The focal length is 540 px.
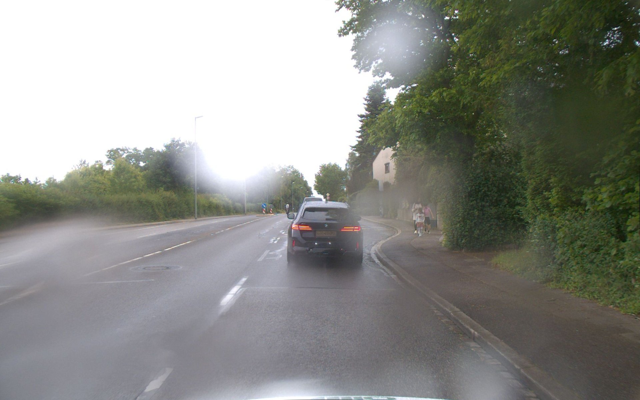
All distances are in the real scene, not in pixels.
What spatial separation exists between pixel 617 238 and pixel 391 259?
707 centimetres

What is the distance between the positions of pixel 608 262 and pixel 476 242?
7159 mm

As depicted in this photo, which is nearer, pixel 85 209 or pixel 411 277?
pixel 411 277

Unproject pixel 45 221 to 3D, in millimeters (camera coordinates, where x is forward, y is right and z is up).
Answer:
(32359, -16822, -1409)

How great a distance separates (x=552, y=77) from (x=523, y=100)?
0.60m

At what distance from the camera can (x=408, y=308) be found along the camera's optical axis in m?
8.06

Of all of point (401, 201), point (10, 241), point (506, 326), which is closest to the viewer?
point (506, 326)

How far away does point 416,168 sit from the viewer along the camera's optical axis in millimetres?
30667

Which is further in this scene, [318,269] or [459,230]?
[459,230]

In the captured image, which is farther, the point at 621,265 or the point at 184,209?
the point at 184,209

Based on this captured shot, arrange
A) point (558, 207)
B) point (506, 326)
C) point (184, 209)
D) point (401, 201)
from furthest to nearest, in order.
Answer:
point (184, 209) > point (401, 201) > point (558, 207) > point (506, 326)

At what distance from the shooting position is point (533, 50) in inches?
318

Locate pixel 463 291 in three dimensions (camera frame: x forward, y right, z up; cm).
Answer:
(876, 225, -147)

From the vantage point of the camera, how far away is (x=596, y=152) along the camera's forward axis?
8158mm

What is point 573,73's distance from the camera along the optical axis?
843cm

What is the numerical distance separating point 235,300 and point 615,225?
18.7 ft

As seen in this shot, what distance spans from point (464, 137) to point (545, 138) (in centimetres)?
758

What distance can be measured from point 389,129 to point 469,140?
2.50 metres

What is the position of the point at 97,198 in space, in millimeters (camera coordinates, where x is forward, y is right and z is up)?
(39078, -16506, -121)

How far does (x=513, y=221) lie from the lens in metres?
14.6

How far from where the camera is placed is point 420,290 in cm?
962

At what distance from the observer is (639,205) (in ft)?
23.6

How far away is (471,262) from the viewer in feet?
40.5
